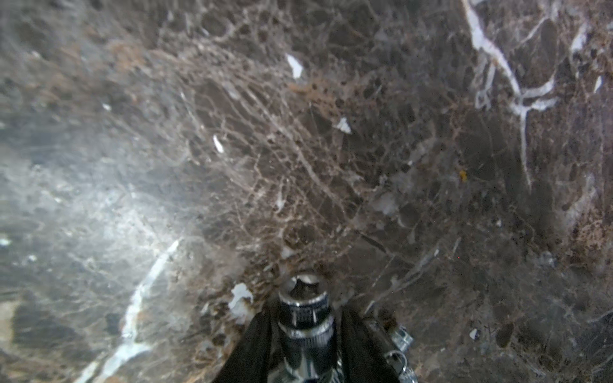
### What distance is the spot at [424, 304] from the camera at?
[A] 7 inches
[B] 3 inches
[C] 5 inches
C

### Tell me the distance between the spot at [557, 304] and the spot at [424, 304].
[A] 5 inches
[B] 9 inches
A

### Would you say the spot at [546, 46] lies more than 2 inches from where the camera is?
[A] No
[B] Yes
B

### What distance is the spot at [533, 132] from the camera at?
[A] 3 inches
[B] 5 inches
B

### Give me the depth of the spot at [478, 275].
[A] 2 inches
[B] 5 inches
B

